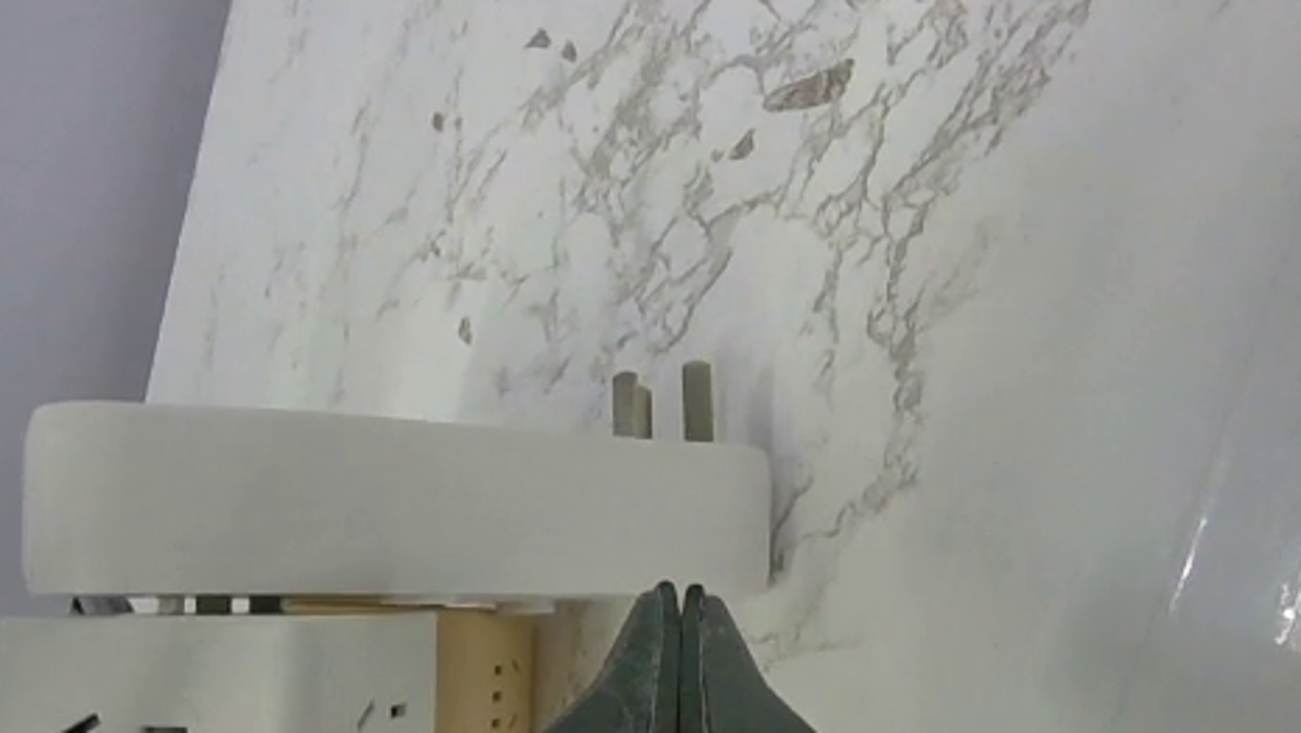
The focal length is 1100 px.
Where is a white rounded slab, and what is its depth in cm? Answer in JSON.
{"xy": [152, 499], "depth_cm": 16.9}
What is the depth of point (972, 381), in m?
0.20
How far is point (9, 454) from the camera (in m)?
0.64
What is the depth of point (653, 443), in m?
0.21
